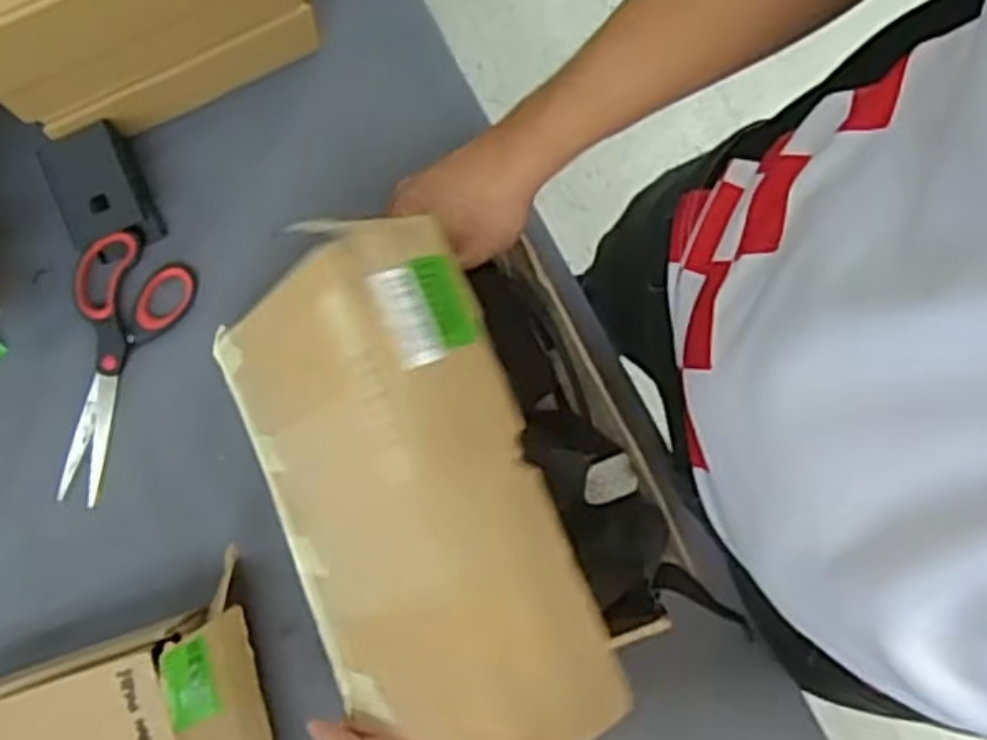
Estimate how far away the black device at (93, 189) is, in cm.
65.7
